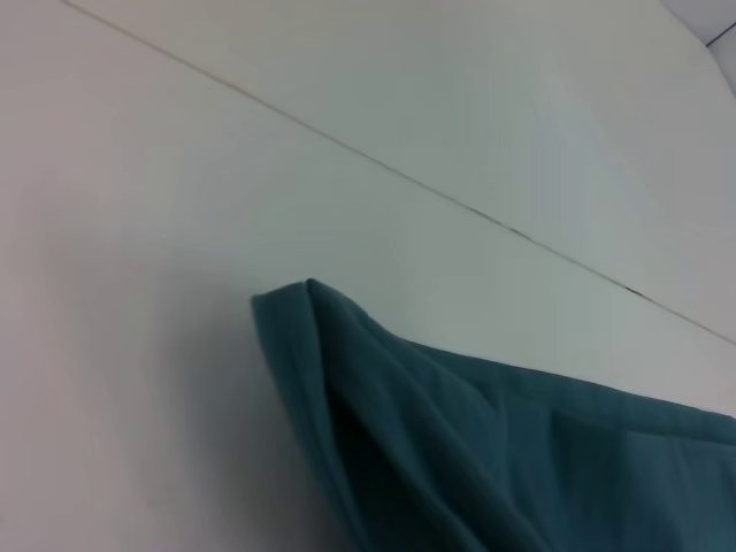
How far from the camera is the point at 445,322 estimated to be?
30.7 cm

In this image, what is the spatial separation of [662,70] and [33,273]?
745 millimetres

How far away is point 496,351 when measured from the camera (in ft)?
1.051

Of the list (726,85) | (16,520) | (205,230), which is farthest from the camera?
(726,85)

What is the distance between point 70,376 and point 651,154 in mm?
547

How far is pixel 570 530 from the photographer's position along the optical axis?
11.22 inches

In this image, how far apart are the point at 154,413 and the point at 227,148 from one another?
0.115m

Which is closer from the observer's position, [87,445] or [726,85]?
[87,445]

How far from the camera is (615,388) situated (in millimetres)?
372

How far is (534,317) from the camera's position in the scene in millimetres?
356

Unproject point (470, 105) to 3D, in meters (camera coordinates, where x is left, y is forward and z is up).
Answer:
(-0.068, 0.431, 0.108)

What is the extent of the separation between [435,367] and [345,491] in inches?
2.74

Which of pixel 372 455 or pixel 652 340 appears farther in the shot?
pixel 652 340

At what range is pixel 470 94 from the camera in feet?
1.434

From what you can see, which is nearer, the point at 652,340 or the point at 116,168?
the point at 116,168

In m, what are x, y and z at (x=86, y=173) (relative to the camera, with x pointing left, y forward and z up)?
(0.088, 0.226, 0.035)

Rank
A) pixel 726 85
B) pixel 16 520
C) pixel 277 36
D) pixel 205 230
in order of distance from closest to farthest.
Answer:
pixel 16 520 < pixel 205 230 < pixel 277 36 < pixel 726 85

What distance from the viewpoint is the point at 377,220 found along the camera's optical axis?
0.313 metres

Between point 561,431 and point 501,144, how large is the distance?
19.3cm

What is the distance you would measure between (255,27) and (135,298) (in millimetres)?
167

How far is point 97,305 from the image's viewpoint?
0.206 meters

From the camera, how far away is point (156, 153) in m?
0.249

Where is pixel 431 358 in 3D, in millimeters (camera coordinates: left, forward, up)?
(-29, 283, -31)
